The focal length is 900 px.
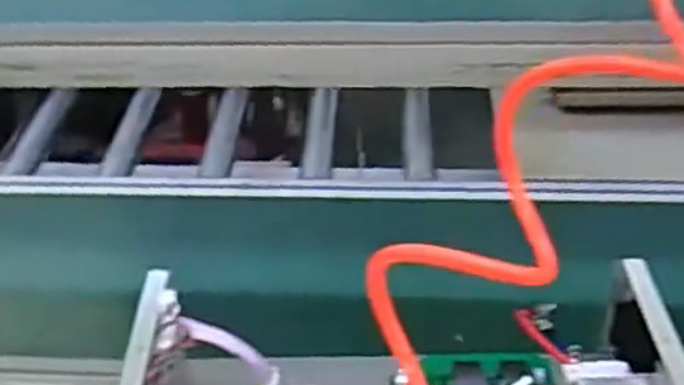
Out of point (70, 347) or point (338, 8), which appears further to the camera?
point (70, 347)

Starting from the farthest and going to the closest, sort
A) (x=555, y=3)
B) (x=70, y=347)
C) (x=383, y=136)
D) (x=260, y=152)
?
(x=260, y=152) → (x=383, y=136) → (x=70, y=347) → (x=555, y=3)

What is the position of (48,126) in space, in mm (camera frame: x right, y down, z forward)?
(-460, -103, 1395)

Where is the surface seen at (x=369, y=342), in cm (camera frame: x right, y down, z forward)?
(2.9, 16.2, 98.9)

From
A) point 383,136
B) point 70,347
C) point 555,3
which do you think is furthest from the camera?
point 383,136

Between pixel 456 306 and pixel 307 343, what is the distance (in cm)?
17.1

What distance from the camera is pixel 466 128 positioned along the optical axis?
1.402 metres

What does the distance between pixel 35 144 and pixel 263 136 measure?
2.638 ft

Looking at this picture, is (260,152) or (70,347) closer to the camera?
(70,347)

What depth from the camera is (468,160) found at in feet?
4.649

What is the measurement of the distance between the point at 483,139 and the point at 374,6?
1.940 feet

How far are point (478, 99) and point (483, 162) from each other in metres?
0.099

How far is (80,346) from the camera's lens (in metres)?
0.964

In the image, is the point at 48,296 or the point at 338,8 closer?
the point at 338,8

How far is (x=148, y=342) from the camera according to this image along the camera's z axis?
2.012 ft

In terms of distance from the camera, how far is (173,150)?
218.4 centimetres

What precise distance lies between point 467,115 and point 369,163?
0.351m

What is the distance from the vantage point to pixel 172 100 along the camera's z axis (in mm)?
2165

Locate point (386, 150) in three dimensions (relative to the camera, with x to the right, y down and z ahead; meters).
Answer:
(0.084, -0.079, 1.714)

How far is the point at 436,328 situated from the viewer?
1006mm

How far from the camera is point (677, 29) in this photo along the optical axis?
1.735ft

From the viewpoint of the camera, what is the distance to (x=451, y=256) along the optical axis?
48.0 centimetres

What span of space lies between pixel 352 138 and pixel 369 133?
0.033 meters
